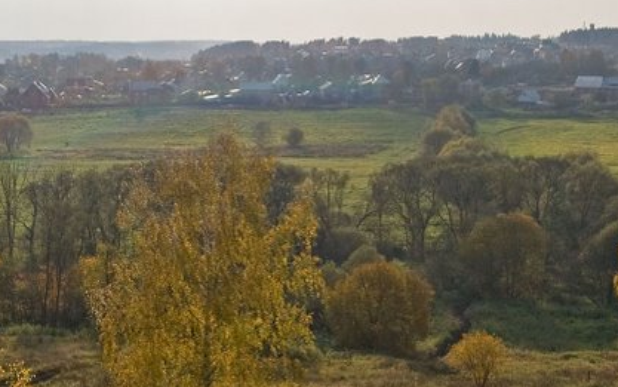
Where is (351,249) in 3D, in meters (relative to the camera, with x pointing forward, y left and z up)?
(68.81, -2.99, -4.00)

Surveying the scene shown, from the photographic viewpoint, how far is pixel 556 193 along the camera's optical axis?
75.2m

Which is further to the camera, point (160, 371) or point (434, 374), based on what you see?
point (434, 374)

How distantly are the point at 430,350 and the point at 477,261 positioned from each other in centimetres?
1169

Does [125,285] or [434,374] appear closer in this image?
[125,285]

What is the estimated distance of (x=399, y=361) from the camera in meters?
49.1

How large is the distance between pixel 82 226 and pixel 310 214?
138 ft

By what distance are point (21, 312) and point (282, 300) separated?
133 ft

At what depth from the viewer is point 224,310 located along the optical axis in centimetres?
1982

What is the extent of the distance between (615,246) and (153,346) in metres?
50.5

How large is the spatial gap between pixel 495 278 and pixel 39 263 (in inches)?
1170

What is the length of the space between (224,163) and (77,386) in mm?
21555

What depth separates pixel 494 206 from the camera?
246ft

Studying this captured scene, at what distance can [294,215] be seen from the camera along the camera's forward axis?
19636 millimetres

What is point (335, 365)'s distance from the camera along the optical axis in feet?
156

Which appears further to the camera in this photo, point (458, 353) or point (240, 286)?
point (458, 353)

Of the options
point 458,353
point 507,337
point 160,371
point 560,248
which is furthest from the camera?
point 560,248

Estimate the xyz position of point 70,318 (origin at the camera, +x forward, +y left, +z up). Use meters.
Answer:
(56.95, 14.09, -7.36)

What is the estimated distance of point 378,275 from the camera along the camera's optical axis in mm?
52932

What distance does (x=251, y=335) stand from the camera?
1986 centimetres

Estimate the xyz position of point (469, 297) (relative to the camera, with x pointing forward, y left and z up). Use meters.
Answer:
(65.56, -10.65, -6.97)

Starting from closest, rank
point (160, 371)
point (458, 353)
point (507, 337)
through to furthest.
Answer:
point (160, 371) < point (458, 353) < point (507, 337)

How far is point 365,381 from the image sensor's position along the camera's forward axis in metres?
43.5
